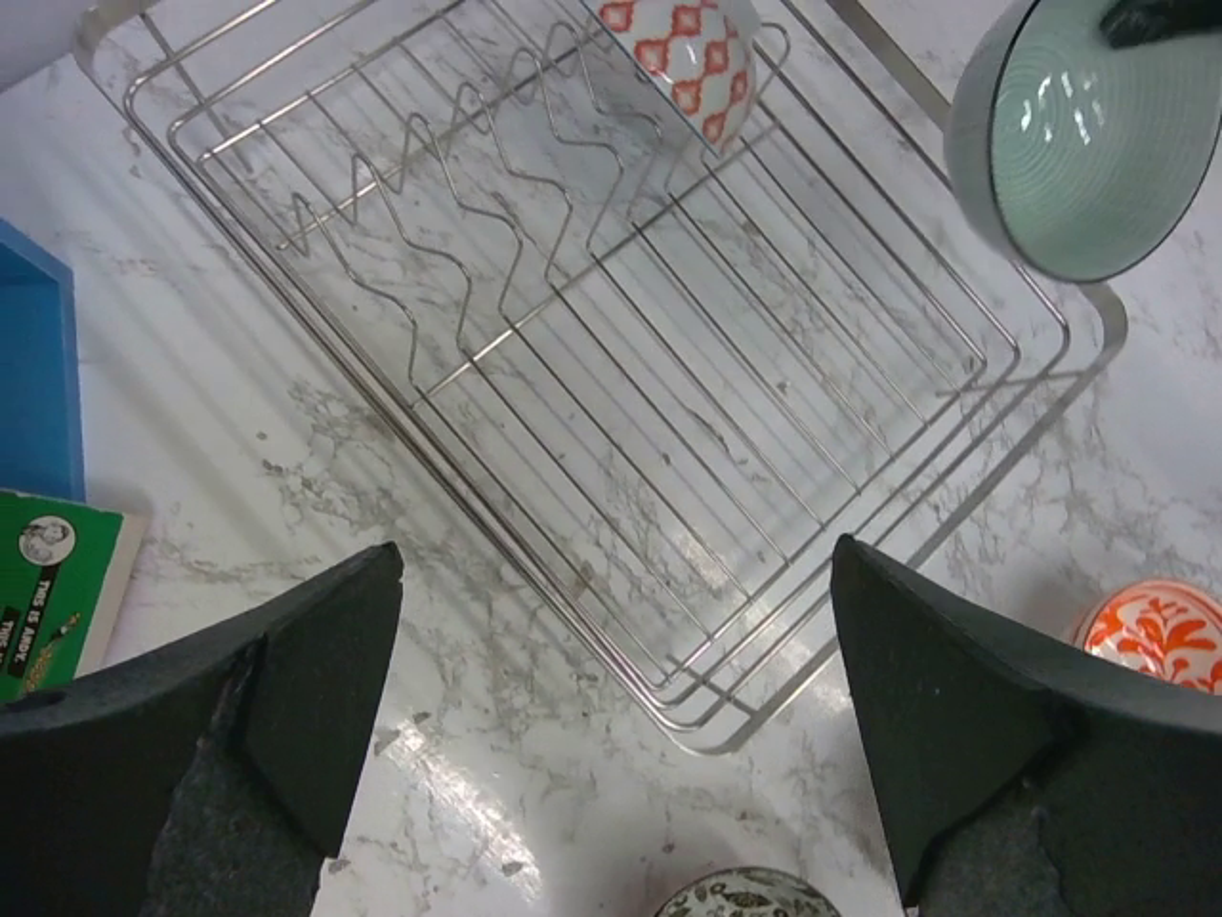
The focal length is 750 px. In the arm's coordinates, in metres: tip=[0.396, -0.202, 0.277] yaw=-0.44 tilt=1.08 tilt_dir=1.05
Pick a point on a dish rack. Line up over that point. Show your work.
Dish rack: at (673, 363)
Going straight down, the gripper lands at: (551, 589)
Error right in the picture: about 0.070 m
Error up in the picture: about 0.130 m
Picture right, in the arm's axes = (cos(yaw), sin(yaw)) = (cos(-0.44), sin(-0.44)) = (0.905, -0.426)
Picture up, in the arm's axes = (-sin(yaw), cos(yaw)) = (0.426, 0.905)
Move = error right * picture right + error up * picture up = 0.070 * (0.905, -0.426) + 0.130 * (0.426, 0.905) = (0.119, 0.088) m
Goal = tip + move = (0.396, -0.202) + (0.119, 0.088) = (0.515, -0.114) m
Length of the move = sqrt(0.119^2 + 0.088^2) = 0.148 m
Lined up already (within 0.02 m)? 0.148 >= 0.02, so no
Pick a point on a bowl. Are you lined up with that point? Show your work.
Bowl: at (684, 42)
Going straight down, the gripper lands at: (551, 589)
Error right in the picture: about 0.051 m
Error up in the picture: about 0.239 m
Picture right, in the arm's axes = (cos(yaw), sin(yaw)) = (cos(-0.44), sin(-0.44)) = (0.905, -0.426)
Picture up, in the arm's axes = (-sin(yaw), cos(yaw)) = (0.426, 0.905)
Move = error right * picture right + error up * picture up = 0.051 * (0.905, -0.426) + 0.239 * (0.426, 0.905) = (0.148, 0.195) m
Goal = tip + move = (0.396, -0.202) + (0.148, 0.195) = (0.544, -0.007) m
Length of the move = sqrt(0.148^2 + 0.195^2) = 0.245 m
Lined up (within 0.02 m)? 0.245 >= 0.02, so no
